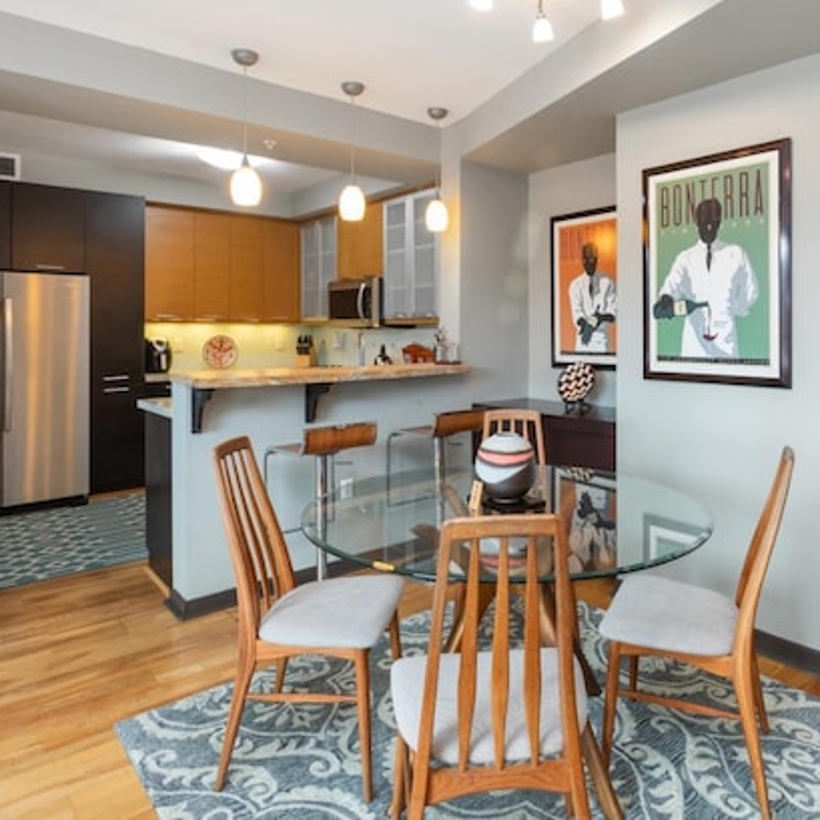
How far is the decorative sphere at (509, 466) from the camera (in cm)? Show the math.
Edge pixels: (503, 431), (503, 502)
Real size ≈ 23.3 cm
Size in the image = 502 - 431 = 71 px
Focal length ≈ 670 px
Distance from the camera = focal length × real size / size in the image = 670 × 23.3 / 71 = 219.9 cm
